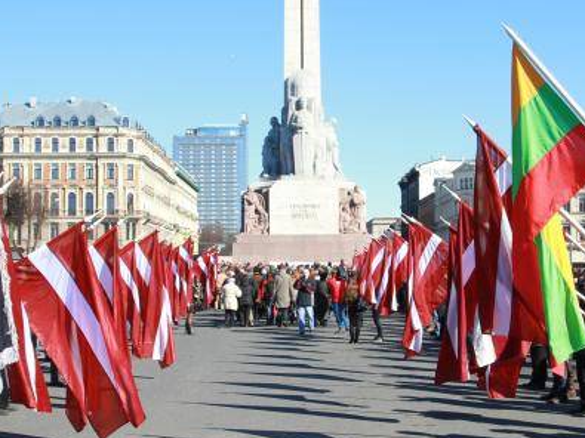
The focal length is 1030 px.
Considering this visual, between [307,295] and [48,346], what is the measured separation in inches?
674

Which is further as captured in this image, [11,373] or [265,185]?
[265,185]

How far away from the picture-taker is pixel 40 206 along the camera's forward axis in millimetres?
80414

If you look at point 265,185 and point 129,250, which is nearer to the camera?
point 129,250

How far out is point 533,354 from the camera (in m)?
15.0

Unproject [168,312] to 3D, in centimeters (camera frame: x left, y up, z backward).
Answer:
(190, -144, -1584)

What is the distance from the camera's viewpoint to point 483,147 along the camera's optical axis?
9.30m

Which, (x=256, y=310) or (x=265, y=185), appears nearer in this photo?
(x=256, y=310)

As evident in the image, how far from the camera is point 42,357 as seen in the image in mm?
20562

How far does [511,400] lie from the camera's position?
44.7ft

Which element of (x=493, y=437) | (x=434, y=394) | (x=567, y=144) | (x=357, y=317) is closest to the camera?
(x=567, y=144)

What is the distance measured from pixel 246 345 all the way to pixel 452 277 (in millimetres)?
12014

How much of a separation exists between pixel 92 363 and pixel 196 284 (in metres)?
28.8

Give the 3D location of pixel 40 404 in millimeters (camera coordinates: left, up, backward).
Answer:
(2229, -1649, -9207)

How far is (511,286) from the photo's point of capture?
28.4ft

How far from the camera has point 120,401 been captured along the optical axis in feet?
29.4

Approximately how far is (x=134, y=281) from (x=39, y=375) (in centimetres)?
686

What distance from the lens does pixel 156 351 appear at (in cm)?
1572

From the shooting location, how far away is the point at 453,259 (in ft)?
40.9

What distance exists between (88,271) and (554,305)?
4.18 meters

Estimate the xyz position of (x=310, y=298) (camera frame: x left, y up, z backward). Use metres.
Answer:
(-0.46, -2.04, -26.50)

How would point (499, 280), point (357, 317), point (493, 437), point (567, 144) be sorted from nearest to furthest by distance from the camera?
point (567, 144) < point (499, 280) < point (493, 437) < point (357, 317)

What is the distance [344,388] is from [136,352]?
350cm
